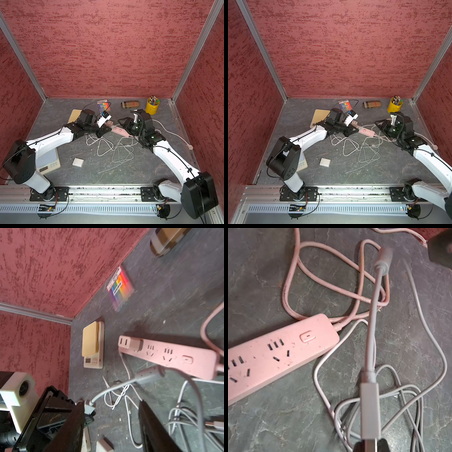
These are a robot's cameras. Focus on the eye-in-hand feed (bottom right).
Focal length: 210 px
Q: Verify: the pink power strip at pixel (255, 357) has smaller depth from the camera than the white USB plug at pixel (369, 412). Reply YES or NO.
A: NO
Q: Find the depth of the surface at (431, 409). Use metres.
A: 0.310 metres
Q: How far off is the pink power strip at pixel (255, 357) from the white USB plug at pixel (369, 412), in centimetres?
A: 17.1 centimetres
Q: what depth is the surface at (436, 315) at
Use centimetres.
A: 40.9 centimetres
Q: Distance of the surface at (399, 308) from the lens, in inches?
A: 14.8 inches
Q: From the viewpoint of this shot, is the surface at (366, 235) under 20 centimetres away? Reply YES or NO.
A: NO
